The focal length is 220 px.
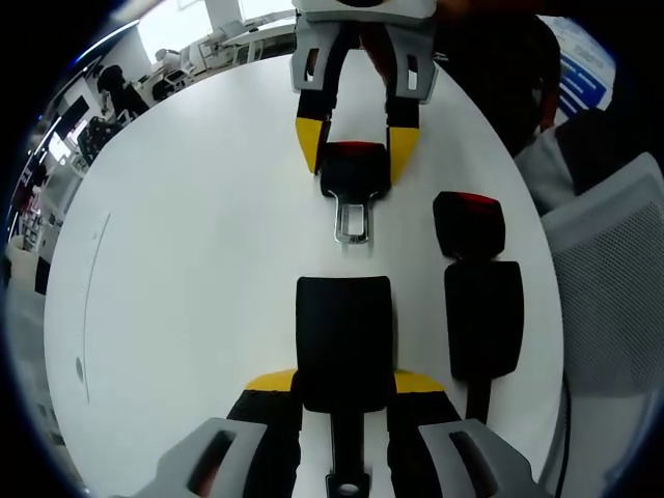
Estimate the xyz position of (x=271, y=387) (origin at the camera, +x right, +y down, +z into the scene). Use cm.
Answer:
(-3.1, 5.3, 8.1)

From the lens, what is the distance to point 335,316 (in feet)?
0.352

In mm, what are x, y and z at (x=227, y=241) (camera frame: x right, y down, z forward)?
(-92, -19, 158)

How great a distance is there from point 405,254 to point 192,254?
0.171 m

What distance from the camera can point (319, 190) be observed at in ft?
0.556

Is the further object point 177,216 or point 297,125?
point 177,216

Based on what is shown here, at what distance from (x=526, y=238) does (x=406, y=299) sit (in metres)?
0.139

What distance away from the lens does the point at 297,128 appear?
13.7cm

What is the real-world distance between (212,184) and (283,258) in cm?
12.0

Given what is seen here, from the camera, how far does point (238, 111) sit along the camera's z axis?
22.8 cm

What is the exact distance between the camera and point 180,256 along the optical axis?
0.510 feet

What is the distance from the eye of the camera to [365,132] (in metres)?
0.194

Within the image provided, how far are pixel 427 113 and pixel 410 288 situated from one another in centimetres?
22.2

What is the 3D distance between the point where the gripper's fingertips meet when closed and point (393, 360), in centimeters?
3.0

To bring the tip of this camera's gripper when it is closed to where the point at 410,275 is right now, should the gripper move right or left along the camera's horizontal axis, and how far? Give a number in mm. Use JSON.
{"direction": "right", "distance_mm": 42}

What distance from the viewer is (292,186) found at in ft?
0.566

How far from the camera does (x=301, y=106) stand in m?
0.127

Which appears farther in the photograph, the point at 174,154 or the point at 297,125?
the point at 174,154

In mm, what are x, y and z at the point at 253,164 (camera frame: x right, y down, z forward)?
(-86, -97, 185)

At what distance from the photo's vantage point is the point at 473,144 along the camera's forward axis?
0.627 ft

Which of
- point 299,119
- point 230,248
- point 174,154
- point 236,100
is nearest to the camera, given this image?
point 299,119

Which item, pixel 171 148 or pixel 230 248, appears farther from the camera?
pixel 171 148

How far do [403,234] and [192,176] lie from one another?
0.226 metres

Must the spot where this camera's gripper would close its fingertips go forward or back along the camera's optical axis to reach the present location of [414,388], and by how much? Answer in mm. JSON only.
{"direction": "back", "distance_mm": 37}

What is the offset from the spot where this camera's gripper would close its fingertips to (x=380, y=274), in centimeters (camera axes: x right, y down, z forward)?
(2.1, -5.2, 3.0)

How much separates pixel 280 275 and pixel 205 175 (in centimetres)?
14.8

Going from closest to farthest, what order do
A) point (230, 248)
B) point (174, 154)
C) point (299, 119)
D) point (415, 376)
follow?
point (415, 376) → point (299, 119) → point (230, 248) → point (174, 154)
